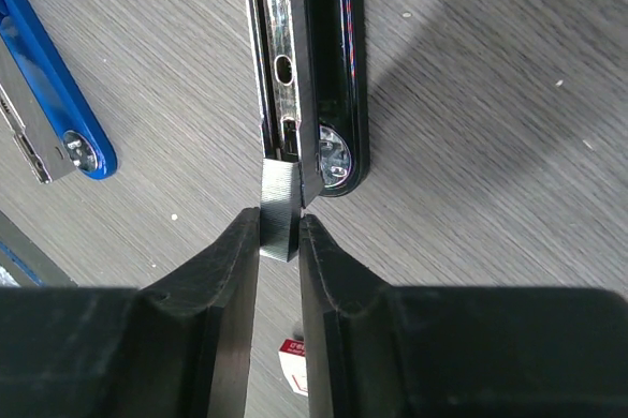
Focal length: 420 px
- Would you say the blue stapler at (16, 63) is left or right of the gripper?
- Left.
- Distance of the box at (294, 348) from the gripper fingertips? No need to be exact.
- About 5 inches.
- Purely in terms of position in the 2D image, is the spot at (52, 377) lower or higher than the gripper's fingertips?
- Lower.
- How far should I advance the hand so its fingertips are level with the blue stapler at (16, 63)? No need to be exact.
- About 4 inches.
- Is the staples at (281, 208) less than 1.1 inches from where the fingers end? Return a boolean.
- True
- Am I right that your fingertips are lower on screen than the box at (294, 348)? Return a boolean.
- False.
